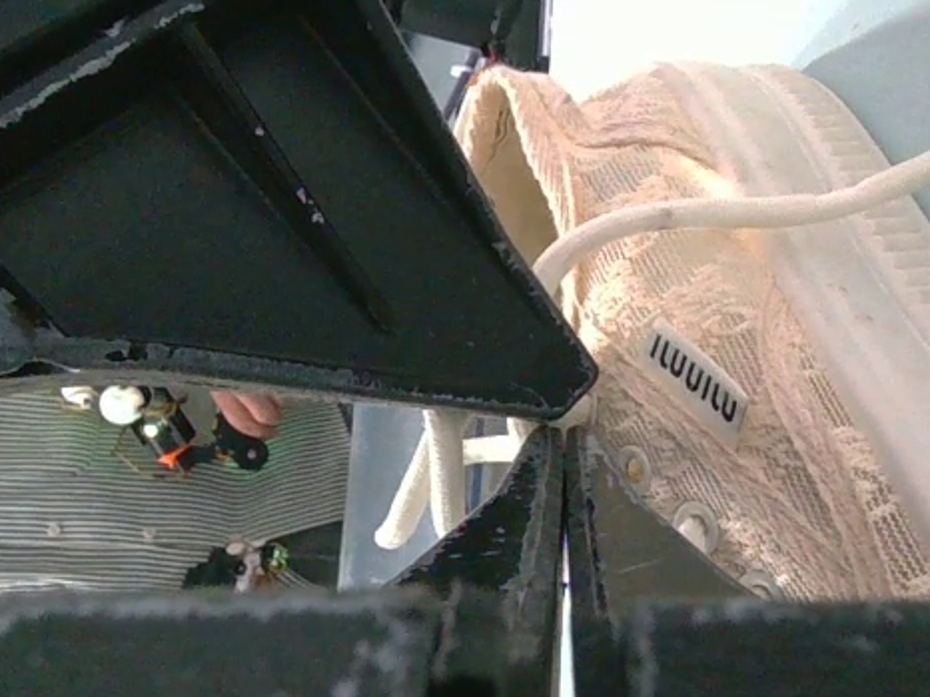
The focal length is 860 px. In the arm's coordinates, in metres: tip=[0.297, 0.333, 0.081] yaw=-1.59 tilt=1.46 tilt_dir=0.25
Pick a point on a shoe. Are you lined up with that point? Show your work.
Shoe: pixel (827, 400)
Where the gripper would land if lowered straight down: (900, 480)
Gap right in the image ~ 0.035 m, after correcting for the viewing angle (in raw pixels, the point is left of the landing spot)
Gap up in the image ~ 0.001 m
Image right, in the arm's axes = (cos(yaw), sin(yaw)) = (cos(-1.59), sin(-1.59)) = (-0.019, -1.000)
Image up, in the arm's axes = (-sin(yaw), cos(yaw)) = (1.000, -0.019)
Move = gap right * image right + gap up * image up = 0.035 * (-0.019, -1.000) + 0.001 * (1.000, -0.019) = (0.000, -0.035) m
Target = tip + move = (0.297, 0.333) + (0.000, -0.035) = (0.297, 0.298) m
Distance to move = sqrt(0.000**2 + (-0.035)**2) = 0.035 m
Lined up (within 0.02 m)? 0.035 >= 0.02, so no
